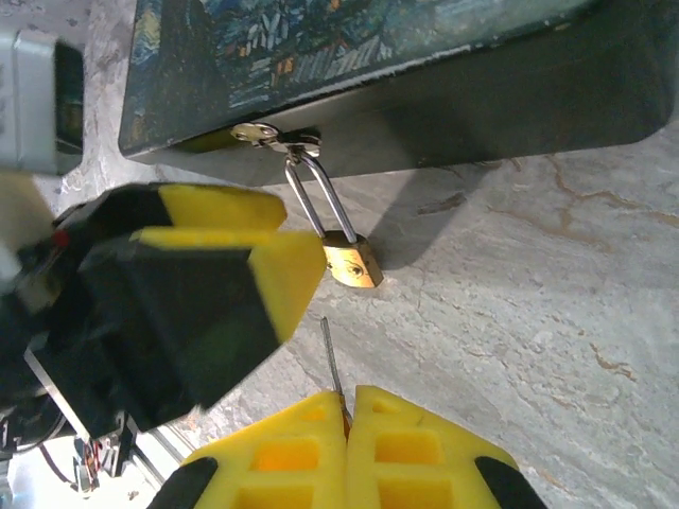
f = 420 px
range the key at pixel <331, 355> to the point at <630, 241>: 141 mm.
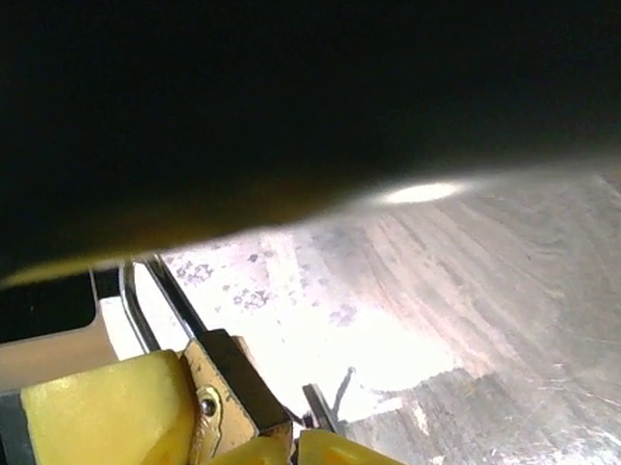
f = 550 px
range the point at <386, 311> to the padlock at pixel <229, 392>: 118 mm.
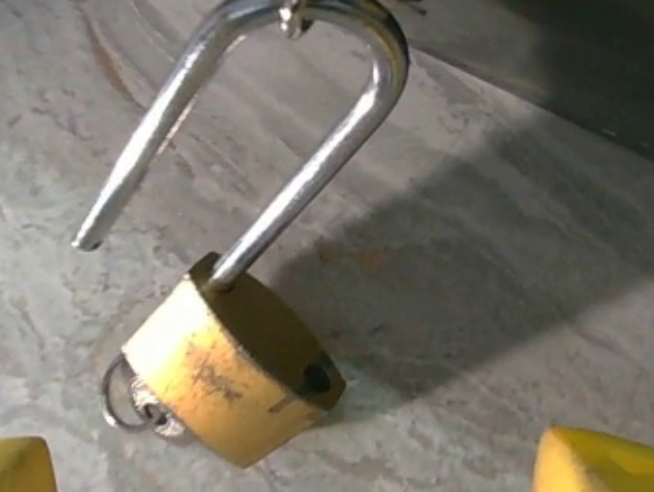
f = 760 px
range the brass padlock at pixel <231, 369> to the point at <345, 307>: 26 mm.
